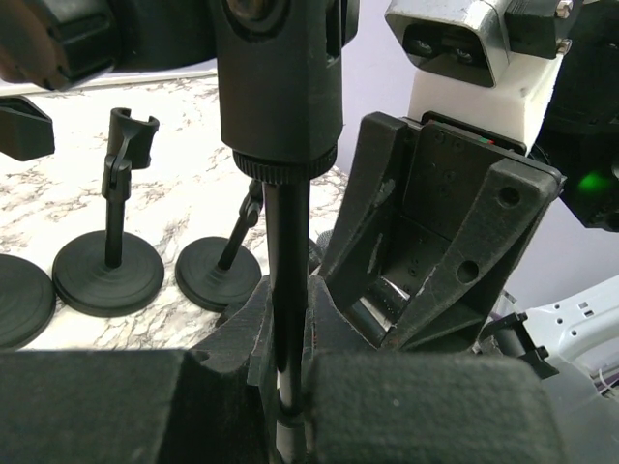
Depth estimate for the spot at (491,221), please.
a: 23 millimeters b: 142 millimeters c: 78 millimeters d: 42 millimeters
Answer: b
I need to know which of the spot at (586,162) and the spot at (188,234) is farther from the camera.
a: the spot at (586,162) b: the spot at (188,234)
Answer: b
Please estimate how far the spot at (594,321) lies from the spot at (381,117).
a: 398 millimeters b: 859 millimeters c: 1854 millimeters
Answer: a
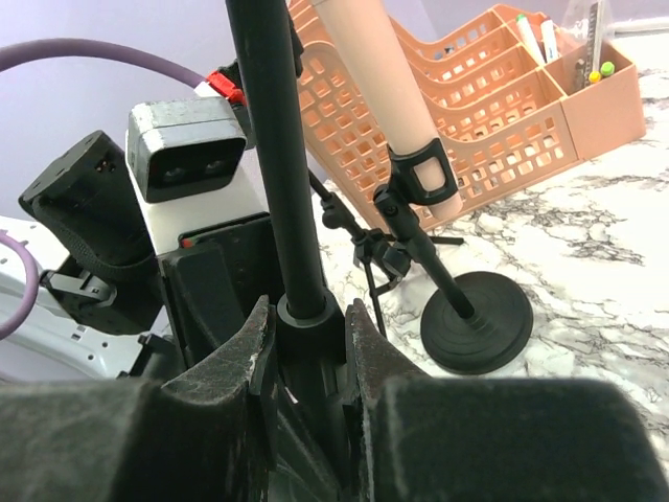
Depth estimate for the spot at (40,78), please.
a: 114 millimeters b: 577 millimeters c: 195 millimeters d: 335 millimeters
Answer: b
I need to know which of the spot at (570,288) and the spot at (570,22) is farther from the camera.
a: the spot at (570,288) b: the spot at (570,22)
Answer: b
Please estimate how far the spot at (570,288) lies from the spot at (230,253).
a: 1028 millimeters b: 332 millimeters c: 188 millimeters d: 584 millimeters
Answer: b
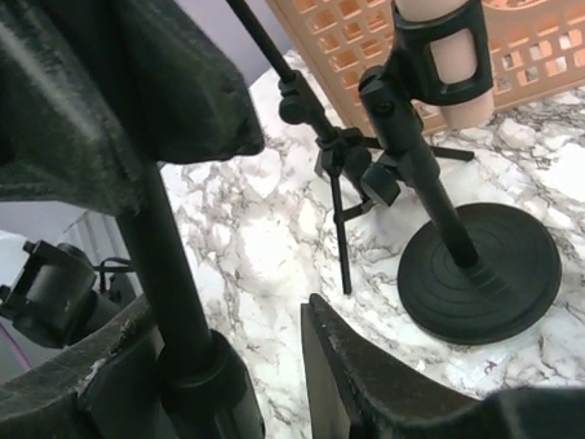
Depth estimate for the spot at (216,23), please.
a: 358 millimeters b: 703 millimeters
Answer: b
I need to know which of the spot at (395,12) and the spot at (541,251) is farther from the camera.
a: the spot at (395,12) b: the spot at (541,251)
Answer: b
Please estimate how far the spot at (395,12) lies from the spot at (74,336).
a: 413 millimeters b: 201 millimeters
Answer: a
